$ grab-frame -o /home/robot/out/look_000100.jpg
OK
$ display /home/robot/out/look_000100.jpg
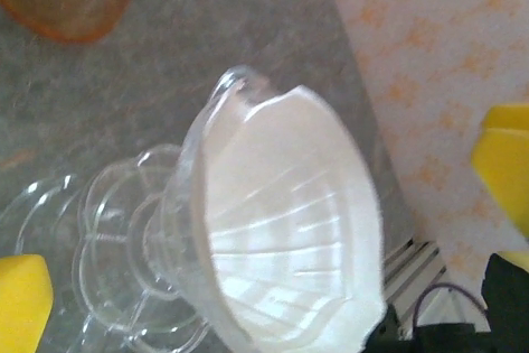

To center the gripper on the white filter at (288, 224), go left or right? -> right
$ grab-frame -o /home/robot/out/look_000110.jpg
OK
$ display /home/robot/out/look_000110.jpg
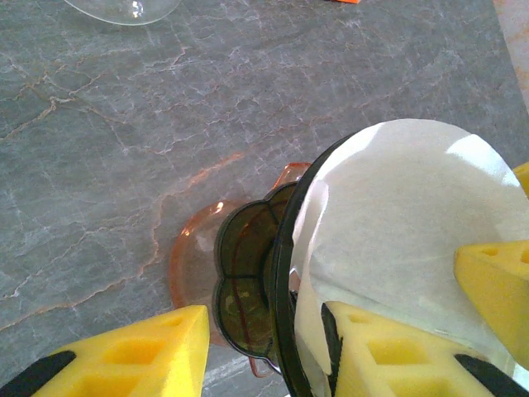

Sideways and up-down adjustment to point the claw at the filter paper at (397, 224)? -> right 49 millimetres and up 11 millimetres
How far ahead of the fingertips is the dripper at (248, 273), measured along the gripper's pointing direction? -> roughly 54 millimetres
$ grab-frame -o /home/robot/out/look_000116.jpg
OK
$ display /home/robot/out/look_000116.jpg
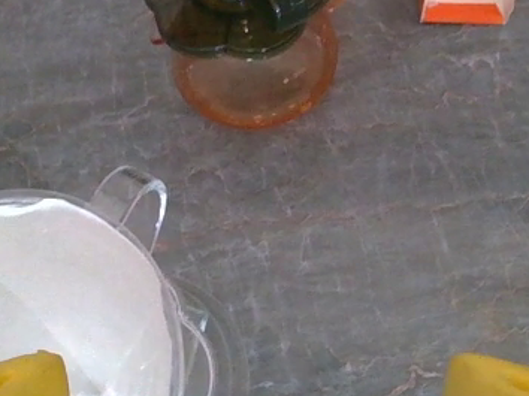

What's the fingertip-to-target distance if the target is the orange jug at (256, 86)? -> roughly 278 millimetres
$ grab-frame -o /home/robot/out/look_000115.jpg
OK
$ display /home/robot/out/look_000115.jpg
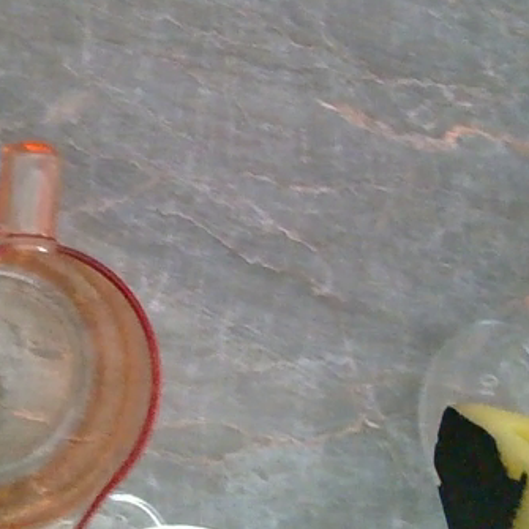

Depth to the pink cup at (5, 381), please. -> roughly 245 millimetres
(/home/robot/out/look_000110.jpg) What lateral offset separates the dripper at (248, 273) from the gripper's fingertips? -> left 7 millimetres
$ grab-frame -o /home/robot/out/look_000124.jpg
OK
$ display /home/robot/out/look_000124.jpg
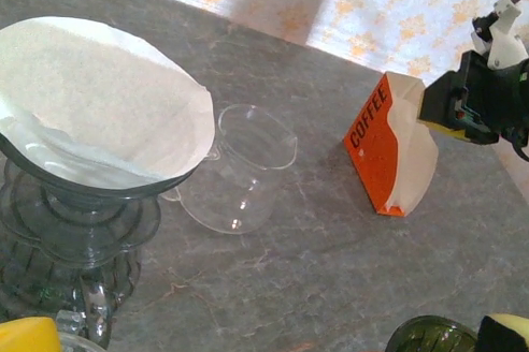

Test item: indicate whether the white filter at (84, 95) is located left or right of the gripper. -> left
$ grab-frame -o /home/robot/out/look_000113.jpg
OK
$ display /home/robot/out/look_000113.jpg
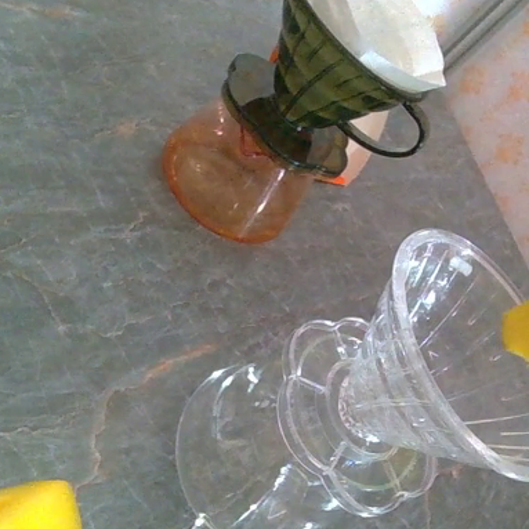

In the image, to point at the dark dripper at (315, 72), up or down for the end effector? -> up
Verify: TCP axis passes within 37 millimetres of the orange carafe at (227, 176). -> nope
